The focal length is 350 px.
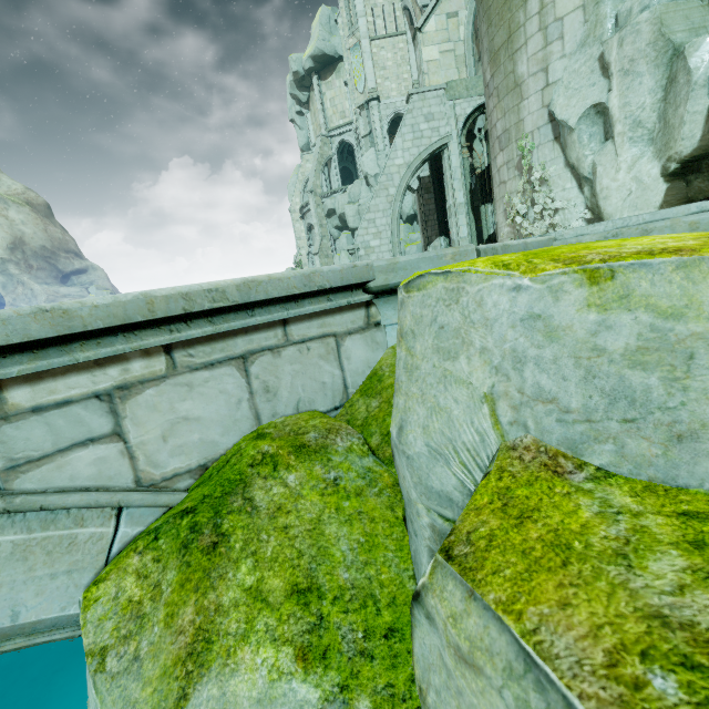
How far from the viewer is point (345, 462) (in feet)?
7.88

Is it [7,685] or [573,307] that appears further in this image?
[7,685]

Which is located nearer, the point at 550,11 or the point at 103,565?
the point at 103,565

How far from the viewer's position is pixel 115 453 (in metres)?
2.14

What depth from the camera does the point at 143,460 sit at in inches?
87.5

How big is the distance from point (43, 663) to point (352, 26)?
4445 centimetres

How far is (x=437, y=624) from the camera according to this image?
913 millimetres

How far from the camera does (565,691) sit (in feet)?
1.97

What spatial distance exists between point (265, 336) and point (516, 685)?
2.33 meters

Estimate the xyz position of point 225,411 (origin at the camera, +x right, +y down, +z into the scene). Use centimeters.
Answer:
(-91, 40, 250)

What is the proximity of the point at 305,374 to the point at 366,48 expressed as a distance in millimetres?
40037

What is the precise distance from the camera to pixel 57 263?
55.3m

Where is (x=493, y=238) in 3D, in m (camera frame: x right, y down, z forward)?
(8.09, -6.74, 20.62)

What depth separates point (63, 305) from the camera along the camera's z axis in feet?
6.17

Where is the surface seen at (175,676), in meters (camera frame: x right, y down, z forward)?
(-0.80, 1.43, 1.58)

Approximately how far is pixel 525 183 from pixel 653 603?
10.5 metres

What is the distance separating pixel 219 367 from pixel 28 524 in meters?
1.27

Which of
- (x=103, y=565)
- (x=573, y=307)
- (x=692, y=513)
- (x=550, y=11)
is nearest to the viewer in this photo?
(x=692, y=513)

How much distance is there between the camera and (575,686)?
0.60m

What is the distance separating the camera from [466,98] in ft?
50.9

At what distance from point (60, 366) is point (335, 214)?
3907cm

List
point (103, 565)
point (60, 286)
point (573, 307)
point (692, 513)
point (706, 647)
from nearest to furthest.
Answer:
point (706, 647), point (692, 513), point (573, 307), point (103, 565), point (60, 286)

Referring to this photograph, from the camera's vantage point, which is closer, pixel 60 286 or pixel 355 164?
pixel 355 164
